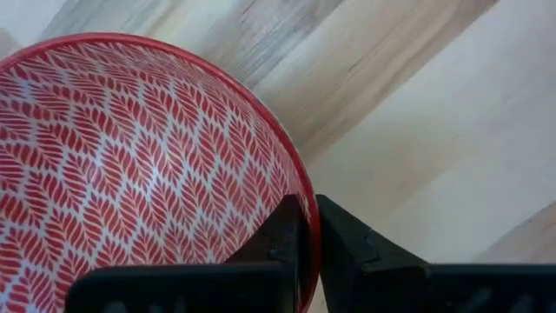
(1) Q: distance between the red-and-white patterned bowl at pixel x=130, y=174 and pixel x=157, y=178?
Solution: 1.3 cm
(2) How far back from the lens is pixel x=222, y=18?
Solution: 13.4 cm
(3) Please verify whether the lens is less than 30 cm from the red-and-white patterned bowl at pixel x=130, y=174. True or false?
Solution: true
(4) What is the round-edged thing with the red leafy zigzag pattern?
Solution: It looks like a red-and-white patterned bowl or plate with a red rim.
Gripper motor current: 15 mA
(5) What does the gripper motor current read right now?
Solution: 15 mA
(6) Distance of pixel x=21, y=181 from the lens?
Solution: 12.1 cm
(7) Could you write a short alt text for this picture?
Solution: A close-up from a robot's gripper camera, with black gripper fingers at the edge of a patterned dish above a wood-look surface.
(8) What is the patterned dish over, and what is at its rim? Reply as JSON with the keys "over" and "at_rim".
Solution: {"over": "wood-look surface", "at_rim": "black gripper fingers"}
